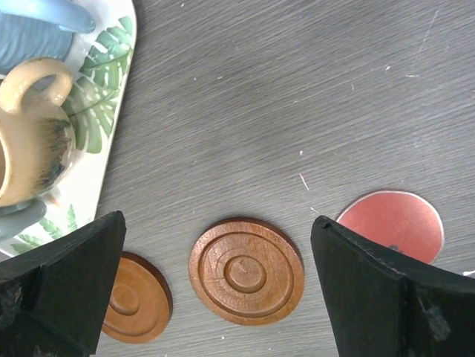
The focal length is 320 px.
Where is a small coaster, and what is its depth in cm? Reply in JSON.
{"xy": [391, 217], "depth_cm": 26.0}
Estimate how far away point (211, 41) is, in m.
0.26
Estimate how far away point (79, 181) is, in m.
0.32
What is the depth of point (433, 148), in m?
0.24
